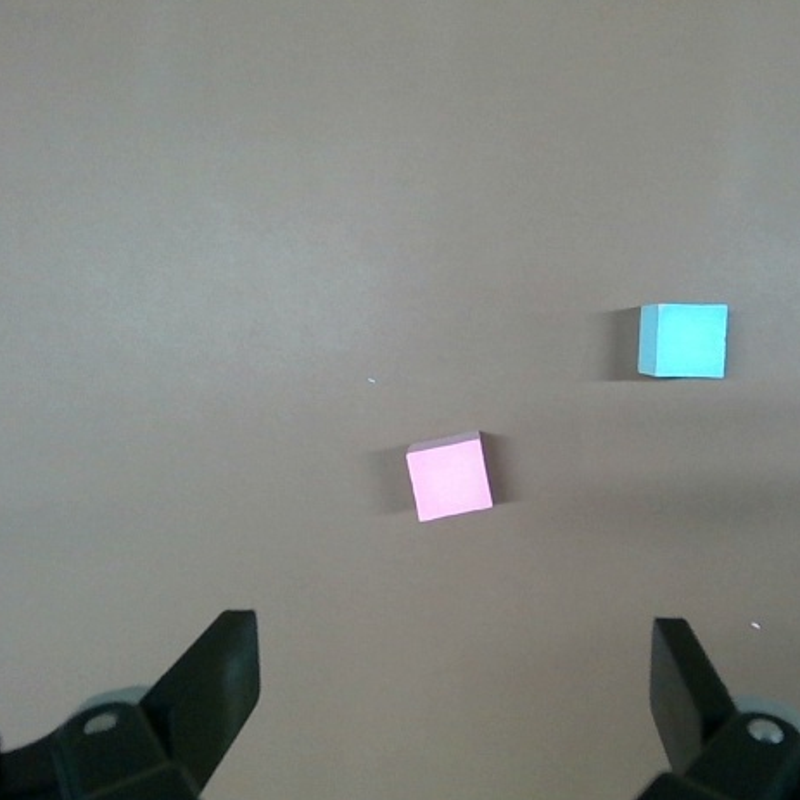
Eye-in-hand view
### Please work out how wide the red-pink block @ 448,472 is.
Roughly 6.2 cm.

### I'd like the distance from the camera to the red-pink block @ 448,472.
About 56.4 cm from the camera.

